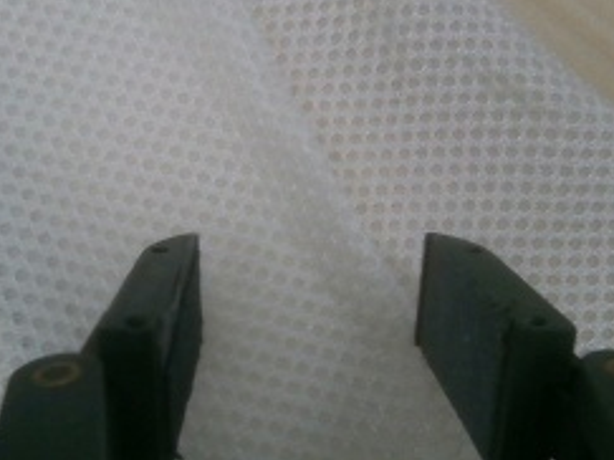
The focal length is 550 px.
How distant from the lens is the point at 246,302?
0.132 metres

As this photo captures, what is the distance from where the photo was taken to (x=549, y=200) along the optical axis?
5.67 inches

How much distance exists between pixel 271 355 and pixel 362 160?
2.15 inches

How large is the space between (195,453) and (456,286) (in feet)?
0.242

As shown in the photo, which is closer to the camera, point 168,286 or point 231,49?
point 168,286

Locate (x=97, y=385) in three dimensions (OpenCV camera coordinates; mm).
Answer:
(-25, 18, 62)

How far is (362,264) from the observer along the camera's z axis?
0.138 meters

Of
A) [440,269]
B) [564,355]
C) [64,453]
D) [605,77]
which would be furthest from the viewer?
[605,77]

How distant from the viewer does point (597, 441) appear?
64mm

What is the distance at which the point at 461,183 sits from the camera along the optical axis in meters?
0.144

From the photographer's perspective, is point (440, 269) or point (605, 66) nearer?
point (440, 269)

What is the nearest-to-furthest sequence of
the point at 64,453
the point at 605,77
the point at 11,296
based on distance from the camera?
1. the point at 64,453
2. the point at 11,296
3. the point at 605,77

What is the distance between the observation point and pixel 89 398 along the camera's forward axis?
0.060 m

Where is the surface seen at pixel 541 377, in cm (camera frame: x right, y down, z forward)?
(3.1, 2.0, 7.5)

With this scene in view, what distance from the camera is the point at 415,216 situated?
14.3 cm

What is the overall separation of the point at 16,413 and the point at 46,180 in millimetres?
89

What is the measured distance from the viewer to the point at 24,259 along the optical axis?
0.128 m

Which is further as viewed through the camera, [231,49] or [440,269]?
[231,49]

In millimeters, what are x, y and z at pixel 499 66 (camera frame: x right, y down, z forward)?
(49, -42, 147)

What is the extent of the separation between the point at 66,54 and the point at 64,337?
72mm

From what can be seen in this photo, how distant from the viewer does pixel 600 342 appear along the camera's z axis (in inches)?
5.46

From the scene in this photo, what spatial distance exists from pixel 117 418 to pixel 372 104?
0.341 ft

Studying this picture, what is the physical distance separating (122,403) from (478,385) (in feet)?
0.165
